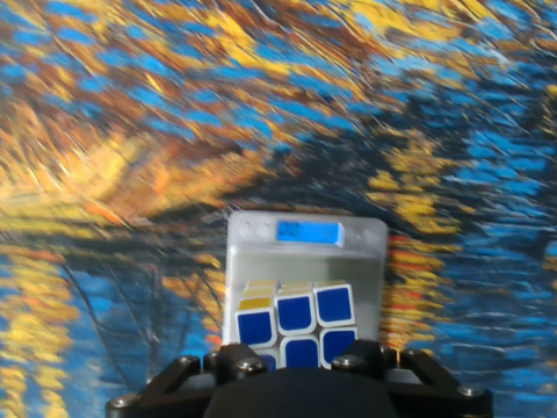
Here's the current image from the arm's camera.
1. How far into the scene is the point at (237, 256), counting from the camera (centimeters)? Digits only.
35.2
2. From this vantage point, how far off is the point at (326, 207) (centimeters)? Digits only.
35.6
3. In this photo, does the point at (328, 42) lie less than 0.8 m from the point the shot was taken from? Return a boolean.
True
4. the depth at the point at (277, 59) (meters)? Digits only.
0.343
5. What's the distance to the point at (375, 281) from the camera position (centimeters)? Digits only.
35.0
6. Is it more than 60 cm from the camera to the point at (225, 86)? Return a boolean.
False
